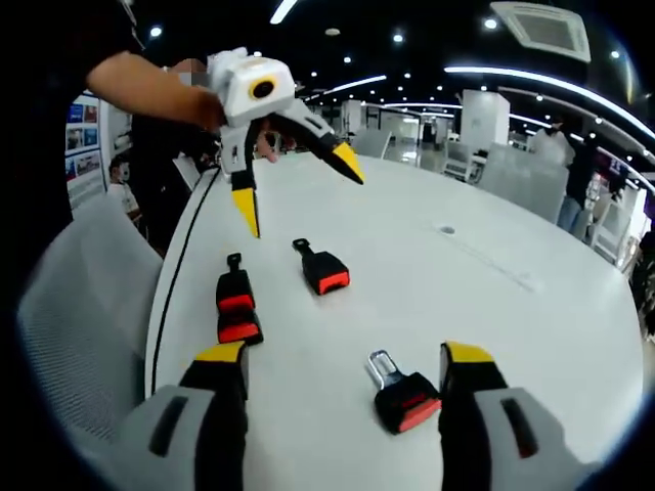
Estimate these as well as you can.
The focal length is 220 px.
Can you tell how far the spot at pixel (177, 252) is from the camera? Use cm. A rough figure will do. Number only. 38
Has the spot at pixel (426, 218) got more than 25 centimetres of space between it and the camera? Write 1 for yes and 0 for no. 1
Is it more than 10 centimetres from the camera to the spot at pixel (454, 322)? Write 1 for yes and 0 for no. 1
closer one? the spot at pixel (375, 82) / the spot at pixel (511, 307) spot at pixel (511, 307)
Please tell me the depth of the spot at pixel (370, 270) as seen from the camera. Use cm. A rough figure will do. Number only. 33
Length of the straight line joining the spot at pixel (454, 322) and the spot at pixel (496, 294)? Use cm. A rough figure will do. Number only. 11
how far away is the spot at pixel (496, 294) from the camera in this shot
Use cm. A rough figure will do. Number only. 27
